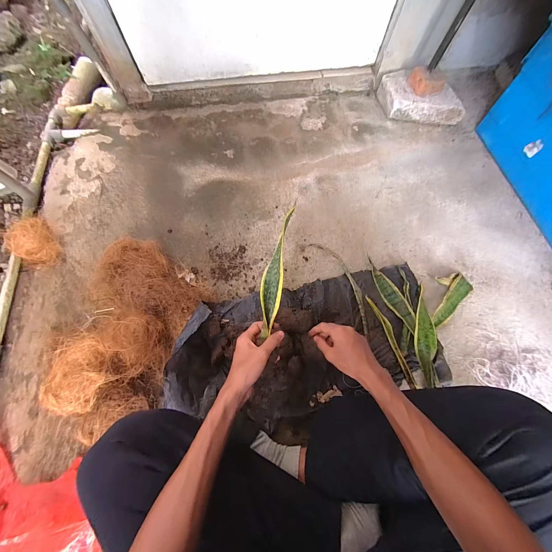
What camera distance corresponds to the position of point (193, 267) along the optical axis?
2.095 feet

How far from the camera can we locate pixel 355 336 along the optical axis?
44.0 centimetres

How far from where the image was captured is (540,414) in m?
0.314

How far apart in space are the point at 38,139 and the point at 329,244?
1.044 metres

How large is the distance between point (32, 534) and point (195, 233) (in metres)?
0.662

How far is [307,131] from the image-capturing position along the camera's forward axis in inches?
33.32

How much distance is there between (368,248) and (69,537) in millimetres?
869

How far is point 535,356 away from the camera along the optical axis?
0.577 m

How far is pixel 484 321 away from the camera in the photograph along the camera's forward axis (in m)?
0.615

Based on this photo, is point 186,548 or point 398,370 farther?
point 398,370

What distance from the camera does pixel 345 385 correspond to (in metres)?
0.546

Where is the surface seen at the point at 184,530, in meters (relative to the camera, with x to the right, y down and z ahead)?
(-0.105, 0.291, 0.276)

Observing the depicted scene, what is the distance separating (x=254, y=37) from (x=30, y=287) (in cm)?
100.1

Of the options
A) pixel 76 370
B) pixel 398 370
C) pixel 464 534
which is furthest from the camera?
pixel 398 370

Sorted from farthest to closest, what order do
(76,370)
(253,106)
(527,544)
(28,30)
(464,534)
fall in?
(28,30), (253,106), (76,370), (464,534), (527,544)

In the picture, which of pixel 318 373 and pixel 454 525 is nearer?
pixel 454 525

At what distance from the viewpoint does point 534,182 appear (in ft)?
2.332

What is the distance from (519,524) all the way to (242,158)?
0.925 metres

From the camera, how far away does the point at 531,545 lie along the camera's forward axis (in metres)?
0.247

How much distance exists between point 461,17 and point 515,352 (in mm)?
920

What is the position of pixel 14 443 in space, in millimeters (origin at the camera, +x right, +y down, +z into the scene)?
(-563, 359, 518)

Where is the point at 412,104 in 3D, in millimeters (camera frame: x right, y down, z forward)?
(464, -582, 818)

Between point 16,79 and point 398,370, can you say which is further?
point 16,79
